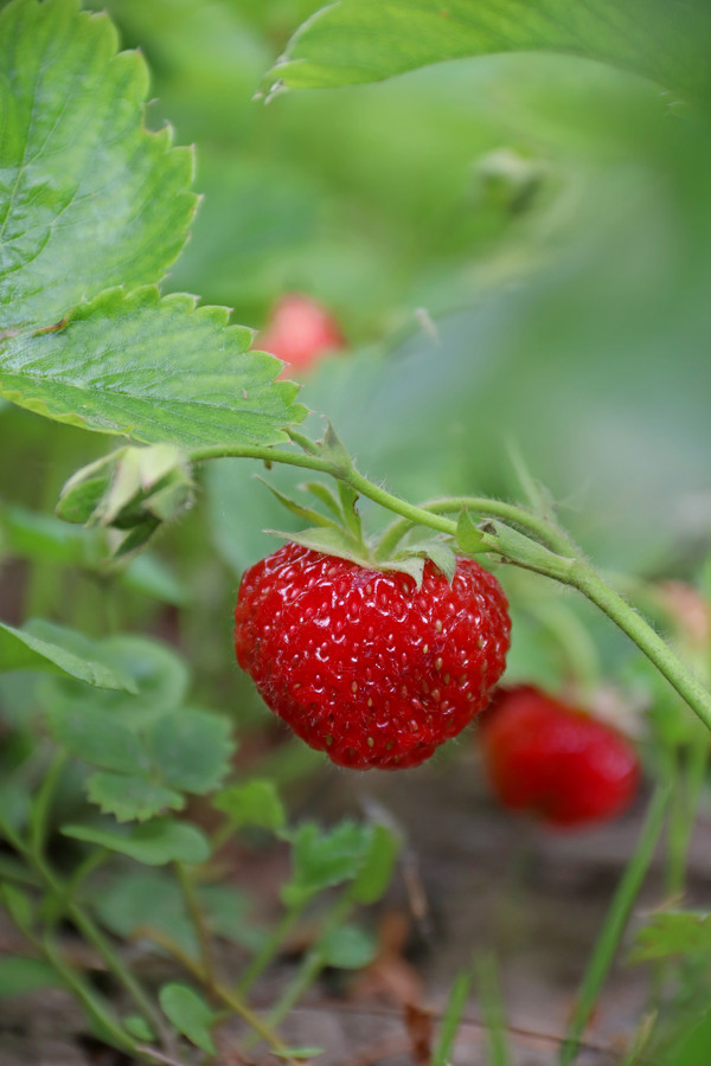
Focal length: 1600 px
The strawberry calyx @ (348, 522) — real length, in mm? 23
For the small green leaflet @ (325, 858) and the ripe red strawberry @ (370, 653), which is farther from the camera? small green leaflet
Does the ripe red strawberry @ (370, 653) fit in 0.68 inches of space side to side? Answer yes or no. no
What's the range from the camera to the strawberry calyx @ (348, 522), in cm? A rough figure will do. 17
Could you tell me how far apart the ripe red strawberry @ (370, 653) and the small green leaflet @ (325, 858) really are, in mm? 37
